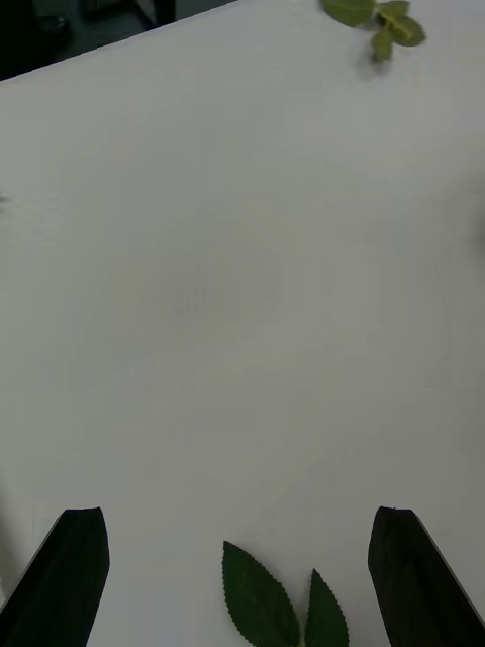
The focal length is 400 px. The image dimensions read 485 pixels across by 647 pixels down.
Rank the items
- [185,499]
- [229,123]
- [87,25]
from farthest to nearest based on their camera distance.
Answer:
[87,25]
[229,123]
[185,499]

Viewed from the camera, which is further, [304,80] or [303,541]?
[304,80]

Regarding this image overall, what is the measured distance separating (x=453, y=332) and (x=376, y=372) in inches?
3.28

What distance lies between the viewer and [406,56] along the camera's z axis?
0.432m

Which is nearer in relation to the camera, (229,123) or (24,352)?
(24,352)

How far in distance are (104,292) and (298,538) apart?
0.238 meters

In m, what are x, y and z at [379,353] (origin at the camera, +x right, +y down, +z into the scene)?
(0.117, 0.025, 0.332)

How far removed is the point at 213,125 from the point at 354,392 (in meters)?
0.276

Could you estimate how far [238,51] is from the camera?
404mm

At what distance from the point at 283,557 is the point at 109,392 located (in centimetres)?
17.4

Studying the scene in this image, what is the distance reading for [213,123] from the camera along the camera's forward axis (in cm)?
37.6

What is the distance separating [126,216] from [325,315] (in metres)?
0.189

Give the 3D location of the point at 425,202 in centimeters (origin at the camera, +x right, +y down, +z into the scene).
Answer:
(17.9, -11.7, 38.1)

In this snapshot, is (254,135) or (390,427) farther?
(254,135)

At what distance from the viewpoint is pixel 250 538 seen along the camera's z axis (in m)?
0.282

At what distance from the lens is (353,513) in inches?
11.62

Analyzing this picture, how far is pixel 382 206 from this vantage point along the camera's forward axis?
0.373 m

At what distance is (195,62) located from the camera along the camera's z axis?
39.3 cm

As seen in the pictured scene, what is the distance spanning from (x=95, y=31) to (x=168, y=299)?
1434 millimetres

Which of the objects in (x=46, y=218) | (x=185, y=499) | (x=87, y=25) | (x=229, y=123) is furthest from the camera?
(x=87, y=25)

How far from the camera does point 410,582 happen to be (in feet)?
0.303

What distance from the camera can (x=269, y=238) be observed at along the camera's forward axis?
13.76 inches

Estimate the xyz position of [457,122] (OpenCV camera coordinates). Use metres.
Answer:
(0.229, -0.213, 0.414)
